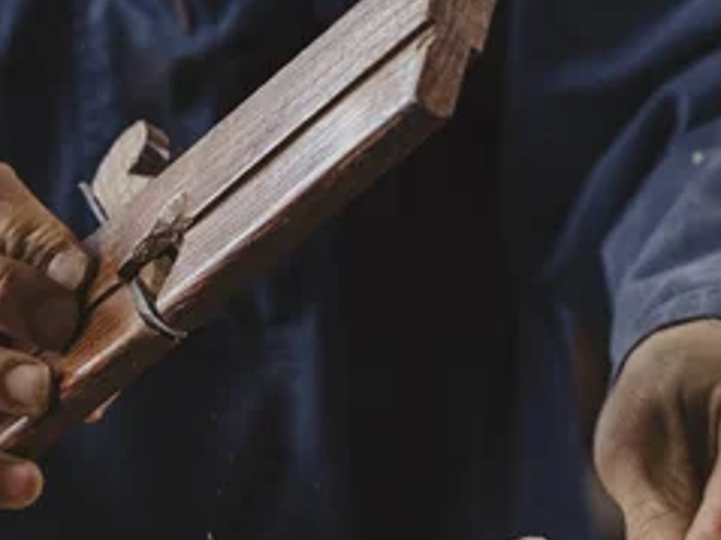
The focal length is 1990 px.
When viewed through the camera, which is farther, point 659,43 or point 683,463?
point 659,43

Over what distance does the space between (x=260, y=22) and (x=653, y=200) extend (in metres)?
0.19

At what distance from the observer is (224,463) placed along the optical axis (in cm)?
86

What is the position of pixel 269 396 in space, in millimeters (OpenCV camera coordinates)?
(-40, 56, 877)

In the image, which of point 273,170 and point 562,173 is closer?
point 273,170

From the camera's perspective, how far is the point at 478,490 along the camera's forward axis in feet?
3.03

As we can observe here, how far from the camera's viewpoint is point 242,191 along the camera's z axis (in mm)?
606

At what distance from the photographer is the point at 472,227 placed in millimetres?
959

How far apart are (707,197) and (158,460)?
0.26 metres

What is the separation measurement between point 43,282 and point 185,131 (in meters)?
0.23

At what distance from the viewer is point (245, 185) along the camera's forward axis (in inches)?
23.9

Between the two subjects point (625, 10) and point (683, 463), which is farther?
point (625, 10)

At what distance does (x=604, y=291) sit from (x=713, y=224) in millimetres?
144

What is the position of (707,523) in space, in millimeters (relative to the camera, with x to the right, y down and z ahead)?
(107, 78, 624)

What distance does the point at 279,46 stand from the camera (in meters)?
0.89

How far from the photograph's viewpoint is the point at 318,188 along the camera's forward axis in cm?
58

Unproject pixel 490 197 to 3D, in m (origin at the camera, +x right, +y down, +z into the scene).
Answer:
(0.06, -0.03, 0.97)

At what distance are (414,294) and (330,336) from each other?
0.06m

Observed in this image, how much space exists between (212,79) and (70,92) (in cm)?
6

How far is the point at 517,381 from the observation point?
3.17 feet

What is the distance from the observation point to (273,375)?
0.88m
